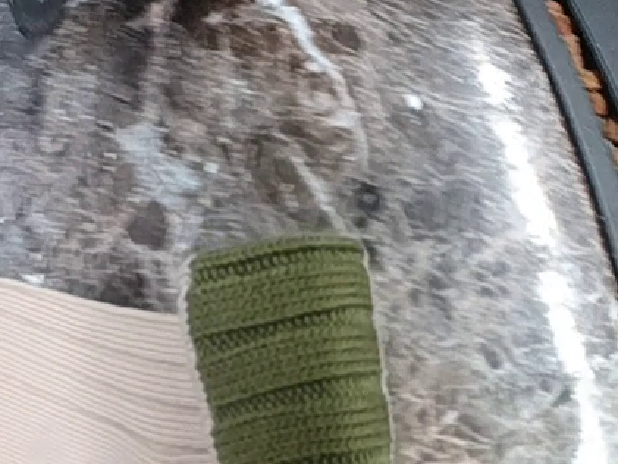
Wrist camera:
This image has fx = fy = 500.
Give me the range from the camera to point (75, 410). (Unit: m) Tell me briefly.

The z-distance from the camera to point (75, 410) is 0.145m.

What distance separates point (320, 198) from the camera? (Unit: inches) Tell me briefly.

Point (320, 198) lies at roughly 5.6in from the camera.

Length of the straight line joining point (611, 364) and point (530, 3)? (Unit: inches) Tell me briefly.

The actual distance between point (611, 364) and point (530, 3) is close to 4.5in.

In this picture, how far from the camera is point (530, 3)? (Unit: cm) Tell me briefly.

Measured from the camera, point (530, 3) is 14.3cm away.

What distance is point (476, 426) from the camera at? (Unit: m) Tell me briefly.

Looking through the camera, point (476, 426) is about 0.118m away.

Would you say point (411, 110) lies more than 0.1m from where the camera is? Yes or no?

yes

